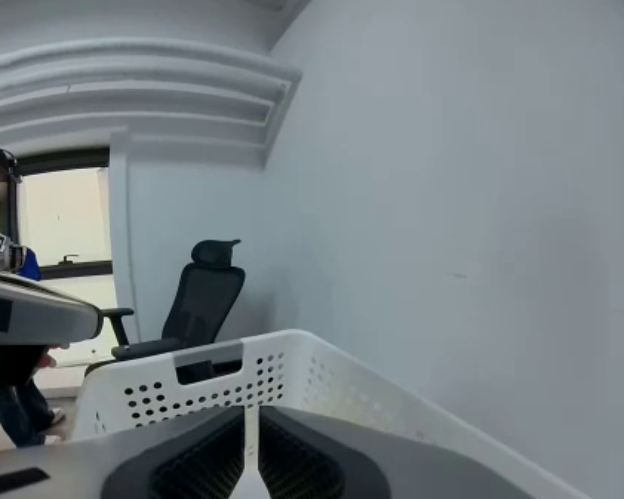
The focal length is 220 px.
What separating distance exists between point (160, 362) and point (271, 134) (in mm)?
1599

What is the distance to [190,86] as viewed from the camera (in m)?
1.11

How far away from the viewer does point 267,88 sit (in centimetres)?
127.3

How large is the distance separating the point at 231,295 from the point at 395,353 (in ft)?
2.28

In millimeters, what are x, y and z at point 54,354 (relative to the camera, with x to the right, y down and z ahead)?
(-1937, 735, 862)

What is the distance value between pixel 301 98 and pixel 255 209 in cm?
76.7

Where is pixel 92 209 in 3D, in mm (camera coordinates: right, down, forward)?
(-1511, -370, 1131)

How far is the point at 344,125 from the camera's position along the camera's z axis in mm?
954

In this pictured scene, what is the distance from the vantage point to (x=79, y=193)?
106.1 cm

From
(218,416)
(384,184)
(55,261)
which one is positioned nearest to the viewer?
(218,416)

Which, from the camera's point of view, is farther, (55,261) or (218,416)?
(55,261)

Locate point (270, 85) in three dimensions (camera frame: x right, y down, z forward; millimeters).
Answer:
(-197, -1013, 1253)

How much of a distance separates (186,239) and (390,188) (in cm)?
120.1

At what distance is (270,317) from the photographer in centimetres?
150.1

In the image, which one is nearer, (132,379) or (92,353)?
(132,379)

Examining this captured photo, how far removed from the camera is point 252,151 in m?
1.54

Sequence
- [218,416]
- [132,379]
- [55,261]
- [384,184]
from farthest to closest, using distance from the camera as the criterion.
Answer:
[55,261] → [384,184] → [132,379] → [218,416]

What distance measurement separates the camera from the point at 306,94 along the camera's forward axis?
3.828ft

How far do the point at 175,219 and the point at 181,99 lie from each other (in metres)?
0.81

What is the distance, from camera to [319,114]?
3.569ft

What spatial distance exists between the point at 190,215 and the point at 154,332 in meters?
0.85

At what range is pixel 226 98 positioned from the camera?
4.283ft

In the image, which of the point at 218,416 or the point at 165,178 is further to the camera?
the point at 165,178
